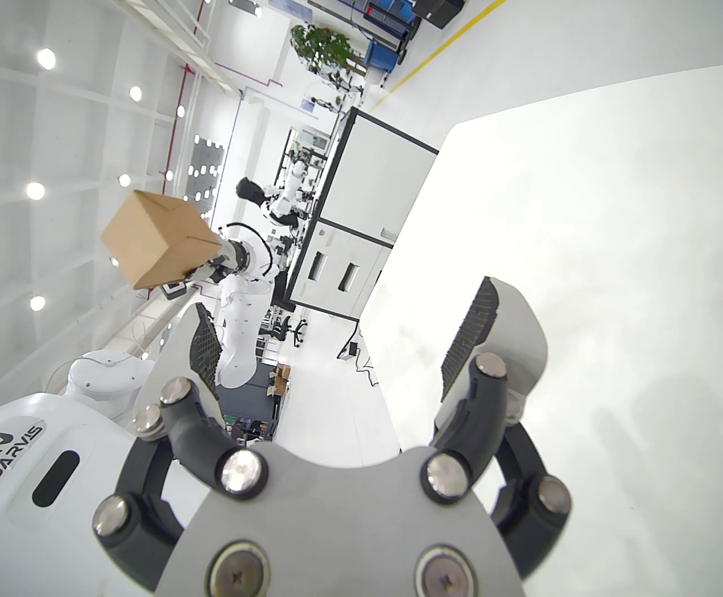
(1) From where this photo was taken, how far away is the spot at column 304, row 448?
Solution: ~292.8 centimetres
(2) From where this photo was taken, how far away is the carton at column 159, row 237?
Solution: ~28.4 centimetres
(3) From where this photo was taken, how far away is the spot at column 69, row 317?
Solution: ~386.6 centimetres
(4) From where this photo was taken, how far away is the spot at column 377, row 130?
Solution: ~88.9 centimetres
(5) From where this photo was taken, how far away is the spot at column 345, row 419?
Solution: ~225.4 centimetres
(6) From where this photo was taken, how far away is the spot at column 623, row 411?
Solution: ~20.4 centimetres
